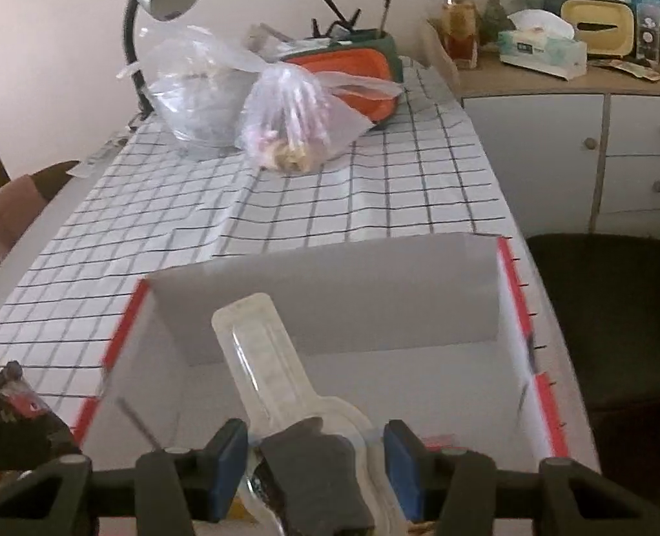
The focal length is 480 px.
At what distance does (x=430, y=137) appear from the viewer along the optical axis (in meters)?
0.70

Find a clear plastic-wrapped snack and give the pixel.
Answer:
(301, 428)

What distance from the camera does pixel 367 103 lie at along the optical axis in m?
0.67

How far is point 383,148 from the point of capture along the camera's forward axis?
69.6 cm

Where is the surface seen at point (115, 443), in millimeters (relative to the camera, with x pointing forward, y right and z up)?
(286, -146, -116)

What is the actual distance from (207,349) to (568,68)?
80.5 centimetres

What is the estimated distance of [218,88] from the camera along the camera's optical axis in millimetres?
725

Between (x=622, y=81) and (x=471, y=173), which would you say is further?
(x=622, y=81)

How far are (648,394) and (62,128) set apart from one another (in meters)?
1.49

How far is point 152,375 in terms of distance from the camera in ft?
1.14

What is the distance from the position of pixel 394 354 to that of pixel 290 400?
0.27 meters

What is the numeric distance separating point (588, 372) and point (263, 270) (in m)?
0.60

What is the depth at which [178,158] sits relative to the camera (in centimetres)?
83.6

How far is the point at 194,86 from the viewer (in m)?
0.73

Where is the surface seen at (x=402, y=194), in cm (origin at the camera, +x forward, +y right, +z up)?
(58.8, 9.0, 9.2)

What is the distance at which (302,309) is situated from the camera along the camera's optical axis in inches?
14.66

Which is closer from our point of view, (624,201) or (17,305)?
(17,305)

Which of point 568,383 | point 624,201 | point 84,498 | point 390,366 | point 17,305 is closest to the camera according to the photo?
point 84,498
